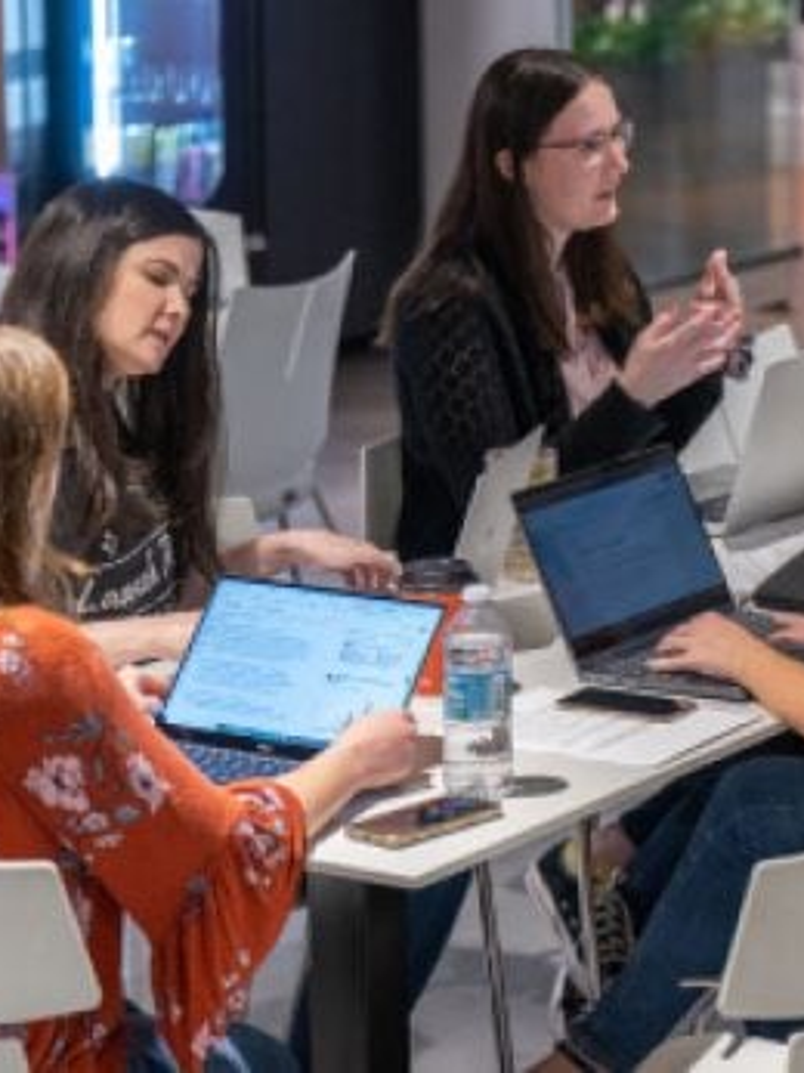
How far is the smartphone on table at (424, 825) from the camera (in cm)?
366.8
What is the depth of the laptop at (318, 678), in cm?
389.6
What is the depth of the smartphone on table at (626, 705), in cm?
413.3
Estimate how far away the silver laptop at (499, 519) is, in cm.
487.9
